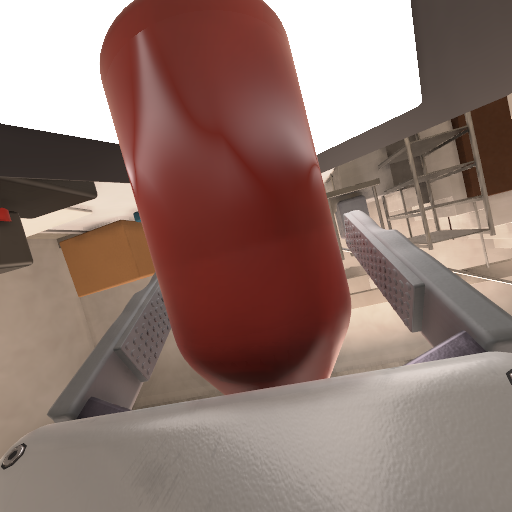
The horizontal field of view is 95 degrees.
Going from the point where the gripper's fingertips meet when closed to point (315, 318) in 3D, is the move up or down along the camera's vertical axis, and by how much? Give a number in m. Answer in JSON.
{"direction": "down", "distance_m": 0.021}

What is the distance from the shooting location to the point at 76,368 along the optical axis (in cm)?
401.2

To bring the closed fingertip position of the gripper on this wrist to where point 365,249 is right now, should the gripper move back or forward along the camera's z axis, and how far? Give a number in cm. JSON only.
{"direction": "back", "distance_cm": 3.8}

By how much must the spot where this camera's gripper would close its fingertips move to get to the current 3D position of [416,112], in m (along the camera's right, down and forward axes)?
(0.147, -0.131, 0.070)

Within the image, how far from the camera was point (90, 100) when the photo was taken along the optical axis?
0.096m

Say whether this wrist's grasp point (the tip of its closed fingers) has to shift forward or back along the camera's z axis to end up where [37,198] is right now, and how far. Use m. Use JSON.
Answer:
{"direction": "forward", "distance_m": 0.159}

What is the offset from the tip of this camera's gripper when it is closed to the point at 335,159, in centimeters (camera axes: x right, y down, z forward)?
(10.1, -12.3, 15.6)

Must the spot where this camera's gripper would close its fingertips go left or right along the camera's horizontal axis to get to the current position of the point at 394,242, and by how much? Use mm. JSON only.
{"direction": "right", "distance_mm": 54}

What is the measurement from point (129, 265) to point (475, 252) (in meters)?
4.650

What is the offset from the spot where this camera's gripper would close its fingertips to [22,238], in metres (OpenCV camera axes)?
(-0.290, -0.019, 0.140)

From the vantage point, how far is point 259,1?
0.068 meters

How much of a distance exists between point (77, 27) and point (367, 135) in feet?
0.822

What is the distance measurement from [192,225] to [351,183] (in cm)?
291.1

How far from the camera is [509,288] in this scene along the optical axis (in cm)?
349.3

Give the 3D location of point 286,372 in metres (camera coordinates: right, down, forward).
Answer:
(0.009, 0.035, 0.069)

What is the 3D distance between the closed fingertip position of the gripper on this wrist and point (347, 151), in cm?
21.3

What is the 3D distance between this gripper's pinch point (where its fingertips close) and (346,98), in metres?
0.112

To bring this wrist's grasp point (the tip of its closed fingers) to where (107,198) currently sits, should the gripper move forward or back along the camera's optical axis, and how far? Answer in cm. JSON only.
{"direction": "forward", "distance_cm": 33.8}

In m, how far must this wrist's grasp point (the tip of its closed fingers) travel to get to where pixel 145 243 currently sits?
0.711

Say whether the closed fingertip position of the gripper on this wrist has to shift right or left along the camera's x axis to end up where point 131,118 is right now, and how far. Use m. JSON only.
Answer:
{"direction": "left", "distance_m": 0.039}
